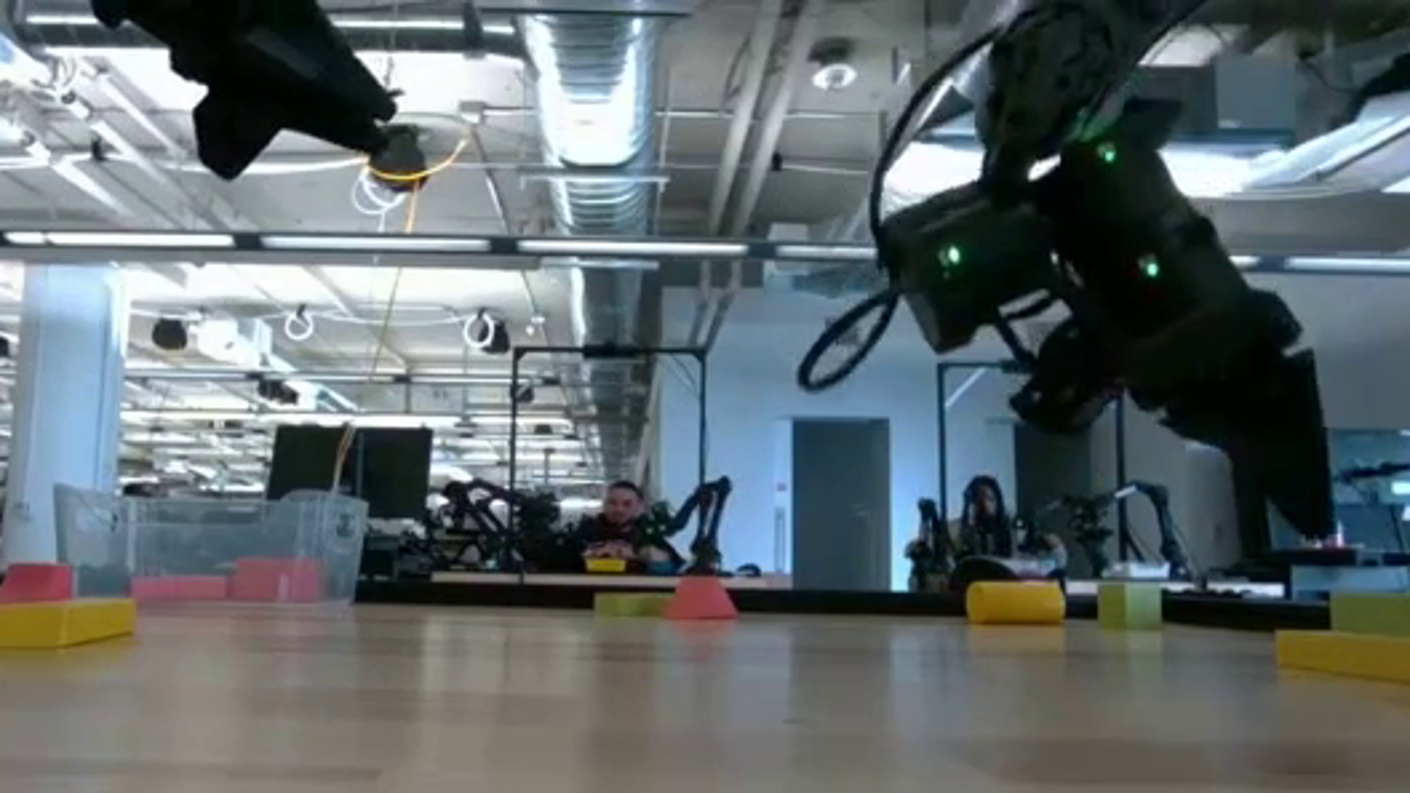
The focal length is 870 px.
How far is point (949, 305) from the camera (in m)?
0.430
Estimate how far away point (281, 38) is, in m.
0.403
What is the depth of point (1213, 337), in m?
0.334
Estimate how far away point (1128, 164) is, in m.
0.410
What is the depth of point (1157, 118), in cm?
42.0
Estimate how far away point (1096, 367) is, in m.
0.416
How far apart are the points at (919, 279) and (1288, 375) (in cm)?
15.4
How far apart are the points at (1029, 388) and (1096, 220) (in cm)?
8.5
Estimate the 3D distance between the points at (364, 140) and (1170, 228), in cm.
39.3
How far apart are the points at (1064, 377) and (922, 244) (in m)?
0.093
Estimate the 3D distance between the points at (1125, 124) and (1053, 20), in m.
0.060
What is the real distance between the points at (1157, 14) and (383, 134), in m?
0.387
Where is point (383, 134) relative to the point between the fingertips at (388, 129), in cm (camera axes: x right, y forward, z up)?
-0.6, 1.1, 0.2
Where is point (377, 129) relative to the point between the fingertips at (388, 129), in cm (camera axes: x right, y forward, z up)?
-0.8, 1.0, 0.4
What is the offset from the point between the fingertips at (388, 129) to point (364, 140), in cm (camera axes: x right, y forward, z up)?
-1.4, 0.6, -0.3
